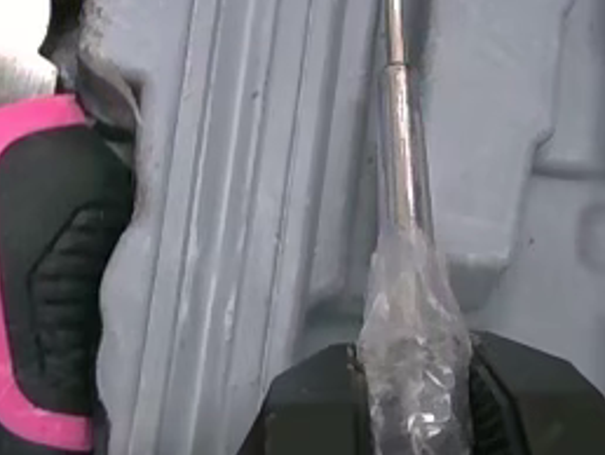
measured depth of the spot at x=556, y=50 (cm) = 13.0
the spot at x=233, y=73 z distance from camera (cm) = 12.5
the spot at x=64, y=66 range from camera (cm) = 12.9
